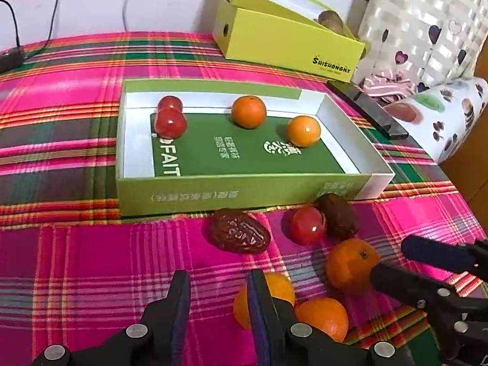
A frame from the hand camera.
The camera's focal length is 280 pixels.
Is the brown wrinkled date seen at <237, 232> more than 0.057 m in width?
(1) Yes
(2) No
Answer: (2)
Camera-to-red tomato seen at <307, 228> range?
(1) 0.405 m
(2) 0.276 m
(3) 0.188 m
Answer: (3)
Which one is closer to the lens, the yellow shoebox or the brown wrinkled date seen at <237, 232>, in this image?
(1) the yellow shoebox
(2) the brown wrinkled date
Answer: (2)
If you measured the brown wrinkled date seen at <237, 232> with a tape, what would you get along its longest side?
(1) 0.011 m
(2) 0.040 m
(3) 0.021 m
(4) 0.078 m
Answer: (2)
